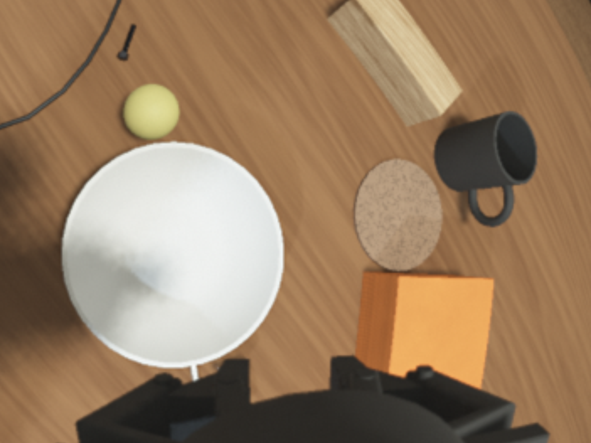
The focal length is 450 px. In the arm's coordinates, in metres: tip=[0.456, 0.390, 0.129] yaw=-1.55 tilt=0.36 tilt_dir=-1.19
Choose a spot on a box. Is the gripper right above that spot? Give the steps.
Box: pixel (425, 324)
Going straight down, the gripper lands at: (169, 293)
Offset right in the picture ≈ 0.196 m
Offset up in the picture ≈ -0.033 m
Picture right, in the arm's axes = (cos(yaw), sin(yaw)) = (cos(-1.55), sin(-1.55)) = (0.021, -1.000)
Picture up, in the arm's axes = (-sin(yaw), cos(yaw)) = (1.000, 0.021)
Move = offset right * picture right + offset up * picture up = 0.196 * (0.021, -1.000) + (-0.033) * (1.000, 0.021) = (-0.029, -0.197) m
Target = tip + move = (0.456, 0.390) + (-0.029, -0.197) = (0.427, 0.193) m
Distance to move = sqrt((-0.029)^2 + (-0.197)^2) = 0.199 m
Lined up (within 0.02 m)? 0.199 >= 0.02, so no
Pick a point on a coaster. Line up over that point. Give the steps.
Coaster: pixel (398, 214)
Going straight down, the gripper lands at: (169, 293)
Offset right in the picture ≈ 0.205 m
Offset up in the picture ≈ 0.058 m
Picture right, in the arm's axes = (cos(yaw), sin(yaw)) = (cos(-1.55), sin(-1.55)) = (0.021, -1.000)
Picture up, in the arm's axes = (-sin(yaw), cos(yaw)) = (1.000, 0.021)
Move = offset right * picture right + offset up * picture up = 0.205 * (0.021, -1.000) + 0.058 * (1.000, 0.021) = (0.062, -0.204) m
Target = tip + move = (0.456, 0.390) + (0.062, -0.204) = (0.518, 0.186) m
Distance to move = sqrt(0.062^2 + (-0.204)^2) = 0.213 m
Lined up already (within 0.02 m)? 0.213 >= 0.02, so no
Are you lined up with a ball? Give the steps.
Ball: pixel (150, 112)
Going straight down, the gripper lands at: (169, 293)
Offset right in the picture ≈ -0.017 m
Offset up in the picture ≈ 0.125 m
Picture right, in the arm's axes = (cos(yaw), sin(yaw)) = (cos(-1.55), sin(-1.55)) = (0.021, -1.000)
Picture up, in the arm's axes = (-sin(yaw), cos(yaw)) = (1.000, 0.021)
Move = offset right * picture right + offset up * picture up = -0.017 * (0.021, -1.000) + 0.125 * (1.000, 0.021) = (0.125, 0.020) m
Target = tip + move = (0.456, 0.390) + (0.125, 0.020) = (0.581, 0.410) m
Distance to move = sqrt(0.125^2 + 0.020^2) = 0.127 m
Lined up (within 0.02 m)? 0.127 >= 0.02, so no
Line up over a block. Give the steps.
Block: pixel (396, 54)
Going straight down, the gripper lands at: (169, 293)
Offset right in the picture ≈ 0.181 m
Offset up in the picture ≈ 0.191 m
Picture right, in the arm's axes = (cos(yaw), sin(yaw)) = (cos(-1.55), sin(-1.55)) = (0.021, -1.000)
Picture up, in the arm's axes = (-sin(yaw), cos(yaw)) = (1.000, 0.021)
Move = offset right * picture right + offset up * picture up = 0.181 * (0.021, -1.000) + 0.191 * (1.000, 0.021) = (0.195, -0.177) m
Target = tip + move = (0.456, 0.390) + (0.195, -0.177) = (0.651, 0.213) m
Distance to move = sqrt(0.195^2 + (-0.177)^2) = 0.263 m
Lined up already (within 0.02 m)? 0.263 >= 0.02, so no
